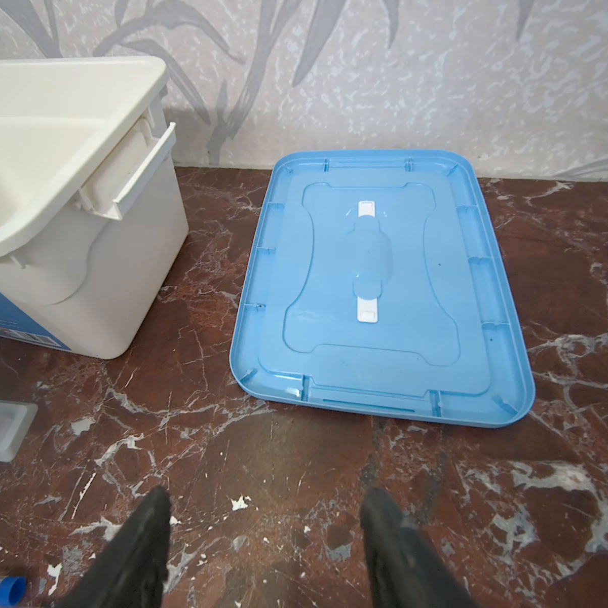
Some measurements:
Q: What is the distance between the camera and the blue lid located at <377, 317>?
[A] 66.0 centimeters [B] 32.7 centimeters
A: [B] 32.7 centimeters
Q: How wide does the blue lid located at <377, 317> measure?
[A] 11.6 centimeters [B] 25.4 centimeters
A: [B] 25.4 centimeters
